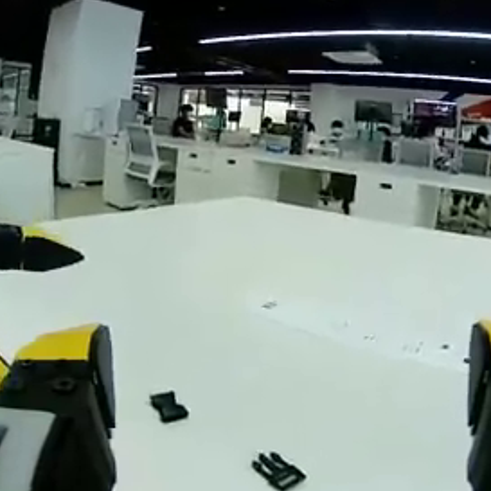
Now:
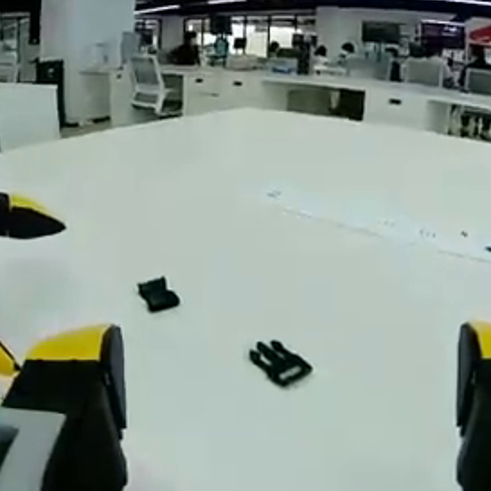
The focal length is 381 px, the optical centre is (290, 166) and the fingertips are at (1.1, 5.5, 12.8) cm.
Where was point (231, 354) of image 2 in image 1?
[235, 463]
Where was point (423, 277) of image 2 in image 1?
[409, 392]
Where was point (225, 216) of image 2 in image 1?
[224, 327]
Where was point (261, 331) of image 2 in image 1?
[261, 444]
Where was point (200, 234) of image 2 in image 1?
[202, 345]
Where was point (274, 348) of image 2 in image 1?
[273, 459]
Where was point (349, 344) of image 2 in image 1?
[343, 452]
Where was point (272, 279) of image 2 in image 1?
[269, 394]
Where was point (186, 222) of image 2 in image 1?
[187, 331]
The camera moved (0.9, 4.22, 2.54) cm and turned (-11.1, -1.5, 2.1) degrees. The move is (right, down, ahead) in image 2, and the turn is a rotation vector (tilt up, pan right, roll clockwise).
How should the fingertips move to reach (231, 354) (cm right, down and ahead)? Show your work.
Match in image 1: (235, 463)
Lens distortion: too large to triangulate
Depth ≈ 17.9 cm
Right of the camera ≈ -3.0 cm
Down from the camera ≈ 9.8 cm
From the fingertips = (right, down, depth) - fingertips = (-3.0, 9.8, 17.9) - (1.1, 5.5, 12.8) = (-4.1, 4.3, 5.1) cm
Would the fingertips close on that exact spot? no
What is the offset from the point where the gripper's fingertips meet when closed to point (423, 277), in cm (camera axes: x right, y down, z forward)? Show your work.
Match in image 1: (409, 392)
Lens distortion: too large to triangulate
Depth ≈ 25.7 cm
Right of the camera ≈ 9.7 cm
Down from the camera ≈ 8.1 cm
From the fingertips = (right, down, depth) - fingertips = (9.7, 8.1, 25.7) - (1.1, 5.5, 12.8) = (8.6, 2.6, 12.9) cm
Would the fingertips close on that exact spot? no
